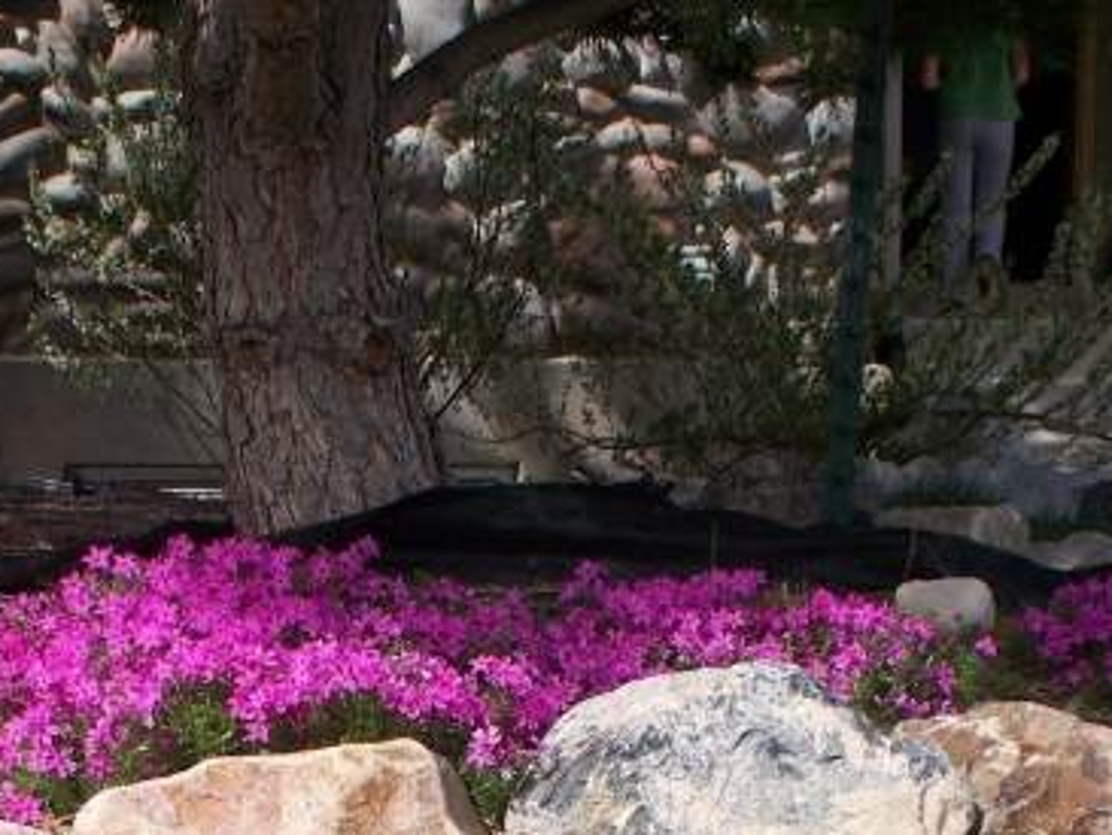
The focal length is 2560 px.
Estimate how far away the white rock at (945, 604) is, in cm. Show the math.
Endpoints: (893, 604), (996, 604)
True size ≈ 19.1 cm
Apparent size = 996 - 893 = 103 px
Depth = focal length × true size / apparent size = 2560 × 19.1 / 103 = 474.7 cm
